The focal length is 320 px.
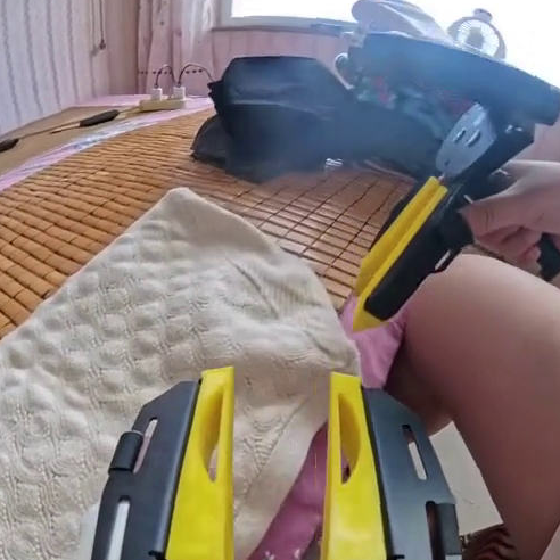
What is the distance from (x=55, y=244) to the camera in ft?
1.45

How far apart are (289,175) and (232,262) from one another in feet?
1.24

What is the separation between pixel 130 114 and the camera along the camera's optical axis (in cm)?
120.7

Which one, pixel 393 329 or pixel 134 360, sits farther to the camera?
pixel 393 329

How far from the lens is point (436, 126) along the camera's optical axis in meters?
0.62

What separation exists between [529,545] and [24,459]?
41.7cm

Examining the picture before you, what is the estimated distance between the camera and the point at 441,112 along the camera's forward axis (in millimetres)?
608

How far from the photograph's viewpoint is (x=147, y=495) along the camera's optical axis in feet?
0.20

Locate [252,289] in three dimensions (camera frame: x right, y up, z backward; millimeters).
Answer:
(-27, -9, -313)

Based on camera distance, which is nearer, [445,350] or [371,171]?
[445,350]

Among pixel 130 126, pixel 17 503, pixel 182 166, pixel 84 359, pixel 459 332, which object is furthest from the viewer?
pixel 130 126

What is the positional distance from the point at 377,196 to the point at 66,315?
0.57 metres

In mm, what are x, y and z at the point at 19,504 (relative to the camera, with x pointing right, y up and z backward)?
(-183, -137, -136)

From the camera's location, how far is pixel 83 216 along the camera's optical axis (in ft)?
1.66

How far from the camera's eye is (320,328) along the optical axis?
30.7 centimetres

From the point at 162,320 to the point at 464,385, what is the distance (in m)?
0.30

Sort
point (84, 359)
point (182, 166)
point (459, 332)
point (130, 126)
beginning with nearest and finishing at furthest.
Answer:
point (84, 359) → point (459, 332) → point (182, 166) → point (130, 126)

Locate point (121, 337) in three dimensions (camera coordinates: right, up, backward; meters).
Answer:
(-0.137, -0.043, -0.255)

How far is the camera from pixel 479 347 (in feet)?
0.93

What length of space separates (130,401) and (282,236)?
312 millimetres

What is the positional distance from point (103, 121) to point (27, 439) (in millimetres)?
1313

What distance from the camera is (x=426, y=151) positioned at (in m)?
0.67

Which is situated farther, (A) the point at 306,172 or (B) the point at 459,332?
(A) the point at 306,172
